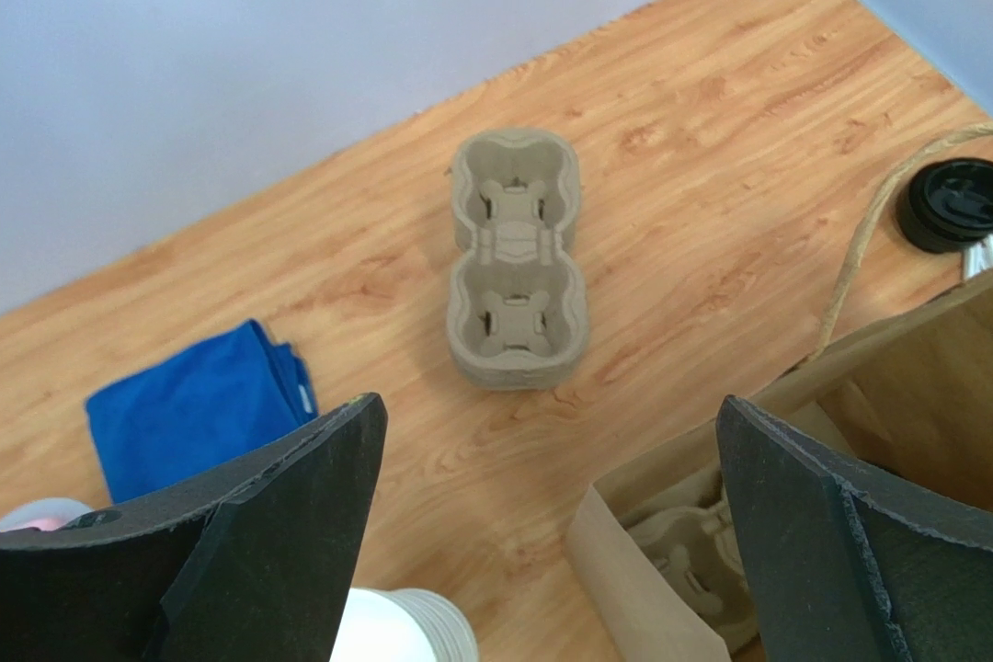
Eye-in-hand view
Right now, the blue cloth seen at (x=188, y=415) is 43.4 cm from the gripper tips.
